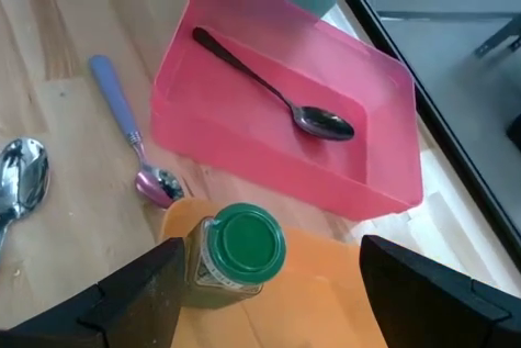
Operator: If a flash went off at the camera, which object would its light reach first, the green-lidded jar @ x=235, y=251 or the purple-handled spoon @ x=157, y=184?
Robot: the green-lidded jar
Operator: Moving at the same steady speed straight from the camera, which could the gripper reach last, the green-lidded jar @ x=235, y=251 or the purple-handled spoon @ x=157, y=184?
Robot: the purple-handled spoon
